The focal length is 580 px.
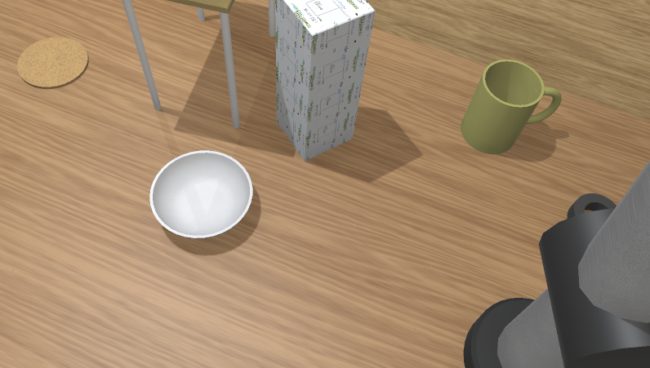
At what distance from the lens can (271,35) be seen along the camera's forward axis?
0.792 meters

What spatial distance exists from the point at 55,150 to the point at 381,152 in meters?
0.387

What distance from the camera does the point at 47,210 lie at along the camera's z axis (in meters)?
0.637

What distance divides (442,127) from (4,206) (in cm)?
51.9

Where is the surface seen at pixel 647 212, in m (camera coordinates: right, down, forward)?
(0.165, 0.015, 0.293)

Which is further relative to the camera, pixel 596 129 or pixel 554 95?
pixel 596 129

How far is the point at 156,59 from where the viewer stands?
0.759 metres

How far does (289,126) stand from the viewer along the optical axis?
0.683m

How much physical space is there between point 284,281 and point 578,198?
0.353 m

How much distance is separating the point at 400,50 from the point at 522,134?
20.1 centimetres

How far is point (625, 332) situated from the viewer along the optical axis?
14.20 inches

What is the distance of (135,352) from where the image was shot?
1.854 feet

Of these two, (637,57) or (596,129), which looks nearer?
(596,129)

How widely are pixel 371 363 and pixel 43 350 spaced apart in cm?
32.0

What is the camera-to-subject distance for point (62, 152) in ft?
2.219

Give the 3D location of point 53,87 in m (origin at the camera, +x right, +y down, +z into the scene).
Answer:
(-0.339, -0.120, 0.722)

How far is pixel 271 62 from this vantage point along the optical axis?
2.525 feet

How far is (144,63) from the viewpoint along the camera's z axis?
0.645 metres

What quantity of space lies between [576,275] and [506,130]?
308 millimetres

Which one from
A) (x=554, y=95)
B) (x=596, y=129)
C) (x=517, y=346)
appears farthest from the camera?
(x=596, y=129)

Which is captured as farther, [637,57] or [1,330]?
[637,57]

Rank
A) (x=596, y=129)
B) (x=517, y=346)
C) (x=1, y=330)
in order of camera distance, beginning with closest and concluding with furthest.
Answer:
(x=517, y=346) < (x=1, y=330) < (x=596, y=129)

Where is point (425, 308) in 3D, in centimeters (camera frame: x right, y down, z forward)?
(10.6, 13.1, 60.7)
